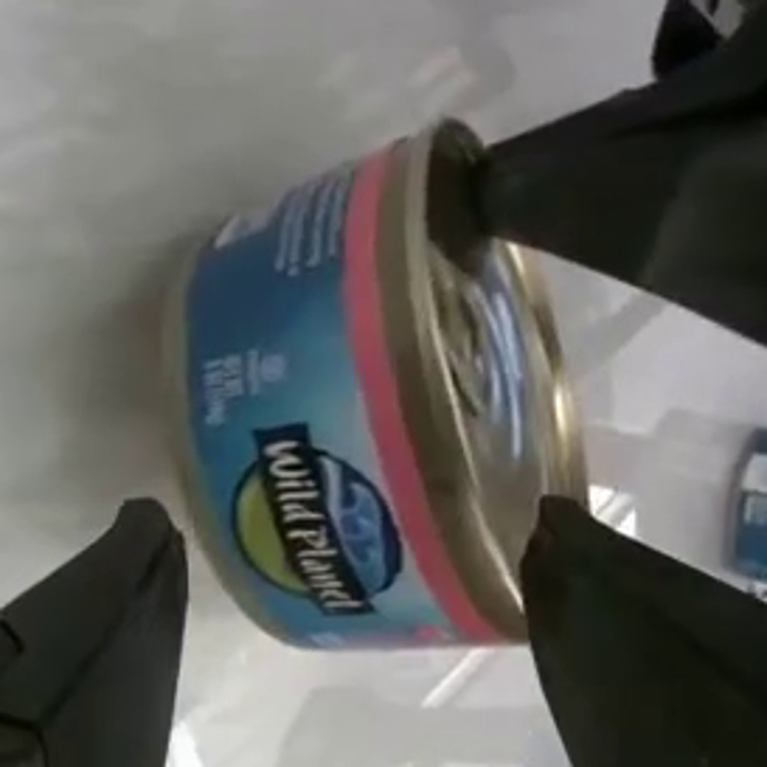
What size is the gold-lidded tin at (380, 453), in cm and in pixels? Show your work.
True size ≈ 7.1 cm
Endpoints: (316, 182), (426, 644)
Apparent size = √((426 - 316)² + (644 - 182)²) = 475 px
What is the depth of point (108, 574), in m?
0.084
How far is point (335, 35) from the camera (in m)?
0.187
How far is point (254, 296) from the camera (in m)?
0.133
